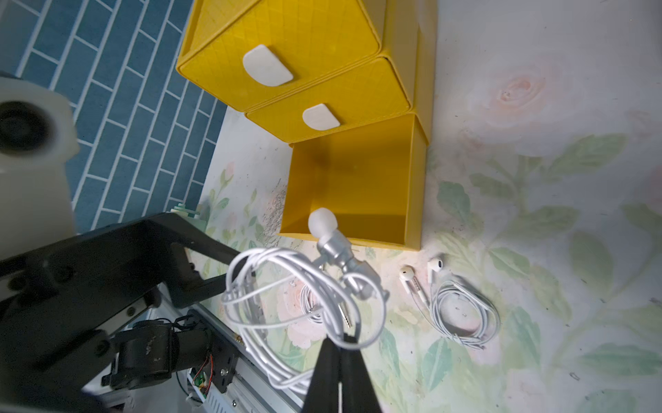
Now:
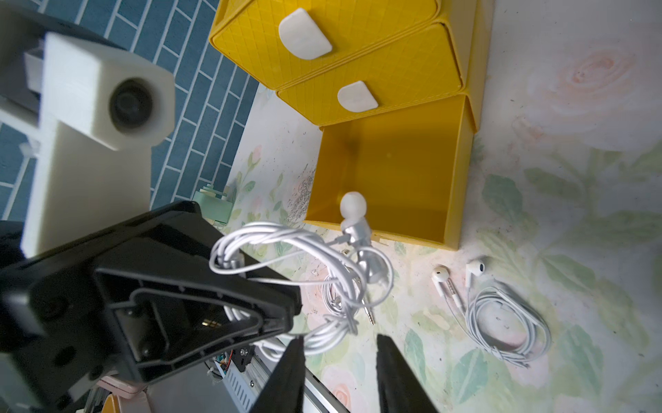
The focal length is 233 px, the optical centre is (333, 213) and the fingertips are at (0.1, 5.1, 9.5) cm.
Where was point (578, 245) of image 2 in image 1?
[515, 237]
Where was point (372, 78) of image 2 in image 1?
[332, 101]
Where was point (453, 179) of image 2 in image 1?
[408, 187]
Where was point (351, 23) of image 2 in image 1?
[308, 56]
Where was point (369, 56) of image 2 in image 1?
[327, 83]
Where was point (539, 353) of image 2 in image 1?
[491, 335]
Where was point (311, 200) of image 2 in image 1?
[285, 213]
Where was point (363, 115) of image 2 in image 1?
[328, 132]
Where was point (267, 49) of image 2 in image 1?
[233, 77]
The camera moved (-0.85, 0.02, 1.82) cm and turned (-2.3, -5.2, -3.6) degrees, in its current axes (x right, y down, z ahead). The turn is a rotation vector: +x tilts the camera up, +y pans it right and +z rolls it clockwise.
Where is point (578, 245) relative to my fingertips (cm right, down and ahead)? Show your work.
Match in image 1: (515, 237)
Lens distortion: small
Without the rotation = (515, 237) rotated by (2.3, 5.2, 3.6) degrees = (549, 242)
Shift in x = 549 - 578 = -29 px
Pixels from centre = 549 - 333 = 216 px
Depth = (focal length · move right - pixels from centre · move ahead) / shift = (233 · (-0.85) - 216 · 1.82) / (-29) = (-198.05 - 393.12) / (-29) = -591.17 / (-29) = 20.4 cm
Right of the camera ≈ 21.5 cm
Down from the camera ≈ 2.6 cm
From the fingertips = (right, down, depth) - fingertips = (21.5, 2.6, 20.4) - (0.1, 5.1, 9.5) = (21.4, -2.5, 10.9) cm
Is that point where the fingertips would close? no
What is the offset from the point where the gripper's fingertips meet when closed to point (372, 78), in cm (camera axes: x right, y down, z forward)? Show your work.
Match in image 1: (332, 101)
Lens distortion: small
Without the rotation = (332, 101) rotated by (2.3, 5.2, 3.6) degrees = (361, 89)
Shift in x = 361 - 372 = -11 px
Pixels from centre = 361 - 333 = 28 px
Depth = (focal length · move right - pixels from centre · move ahead) / shift = (233 · (-0.85) - 28 · 1.82) / (-11) = (-198.05 - 50.96) / (-11) = -249.01 / (-11) = 22.6 cm
Right of the camera ≈ 3.8 cm
Down from the camera ≈ -12.3 cm
From the fingertips = (right, down, depth) - fingertips = (3.8, -12.3, 22.6) - (0.1, 5.1, 9.5) = (3.7, -17.4, 13.1) cm
Is that point where the fingertips would close? no
